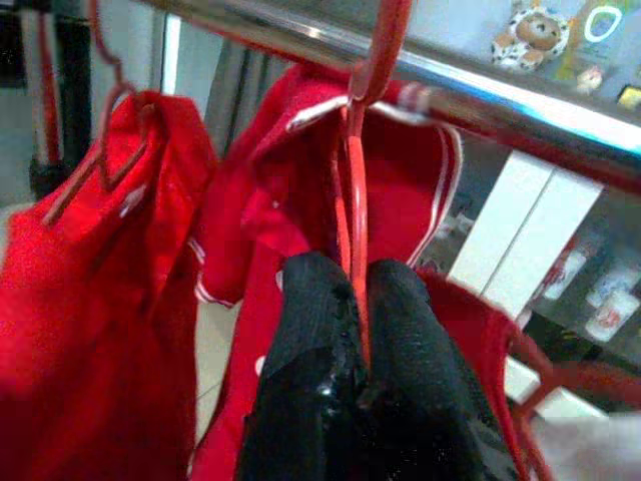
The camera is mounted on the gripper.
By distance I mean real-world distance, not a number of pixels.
Going straight from the point at (557, 296) to the point at (570, 133) covers 67.9 cm.
The point at (296, 21) and the point at (379, 264) sit about 8.5 cm from each other.
The point at (539, 91) is at a depth of 9.6 cm.
The distance between the camera and the point at (401, 301) comes out to 7.4 cm.
The camera sees the point at (379, 264) at a depth of 8.7 cm.
The camera depth at the point at (296, 21) is 12.6 cm.
